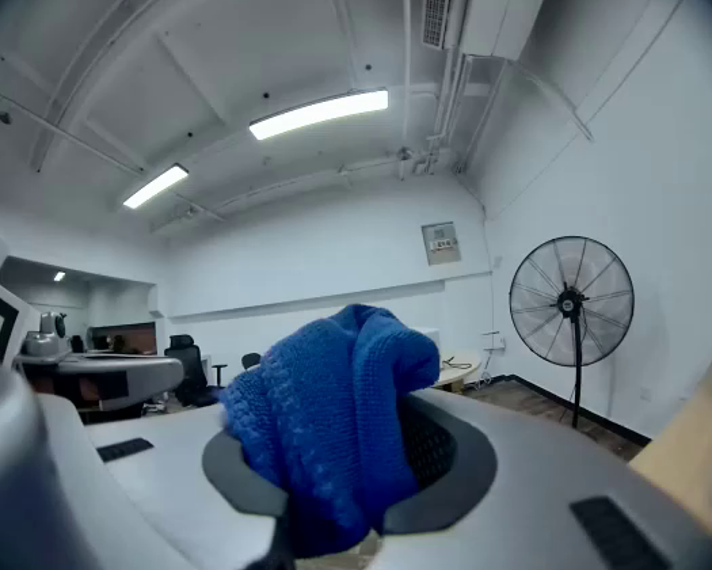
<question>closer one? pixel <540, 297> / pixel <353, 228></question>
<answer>Pixel <540, 297>.</answer>
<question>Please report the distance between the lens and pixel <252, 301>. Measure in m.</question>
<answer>2.90 metres.</answer>
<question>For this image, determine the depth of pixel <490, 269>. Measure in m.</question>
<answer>2.53 metres.</answer>
